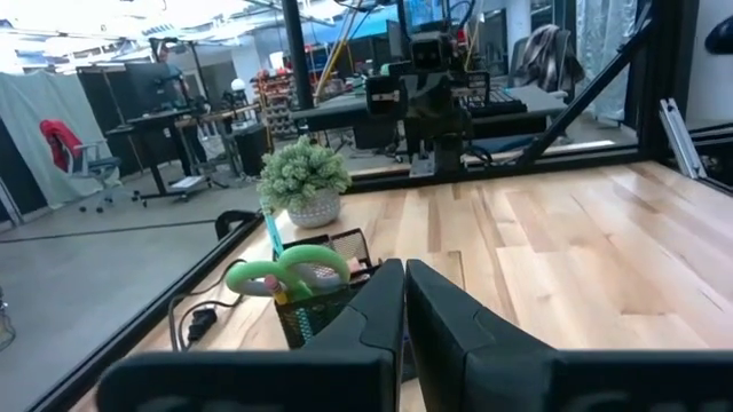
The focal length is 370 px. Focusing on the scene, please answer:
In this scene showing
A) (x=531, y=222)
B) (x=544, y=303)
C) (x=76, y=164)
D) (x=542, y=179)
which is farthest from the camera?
(x=76, y=164)

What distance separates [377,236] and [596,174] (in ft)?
1.31

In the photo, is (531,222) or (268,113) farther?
(268,113)

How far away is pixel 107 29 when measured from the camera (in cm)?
396.8

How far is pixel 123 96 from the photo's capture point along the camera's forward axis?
12.690ft

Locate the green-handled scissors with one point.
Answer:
(286,272)

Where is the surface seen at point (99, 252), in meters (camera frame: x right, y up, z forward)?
(-1.993, -0.315, 2.701)

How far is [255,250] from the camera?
0.55 metres

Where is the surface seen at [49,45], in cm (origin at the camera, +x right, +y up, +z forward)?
(-330.2, 169.7, 378.7)

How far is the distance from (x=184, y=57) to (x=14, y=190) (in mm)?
2078

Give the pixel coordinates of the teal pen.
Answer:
(273, 236)

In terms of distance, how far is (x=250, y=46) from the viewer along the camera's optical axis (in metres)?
4.21

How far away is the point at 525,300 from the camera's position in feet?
1.18

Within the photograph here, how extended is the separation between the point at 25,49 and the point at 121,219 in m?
2.10

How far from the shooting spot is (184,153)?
375.4cm

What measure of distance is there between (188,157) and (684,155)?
400.1 centimetres

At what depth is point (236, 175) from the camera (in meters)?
3.92

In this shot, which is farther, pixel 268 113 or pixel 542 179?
pixel 268 113

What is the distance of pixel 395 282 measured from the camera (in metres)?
0.09
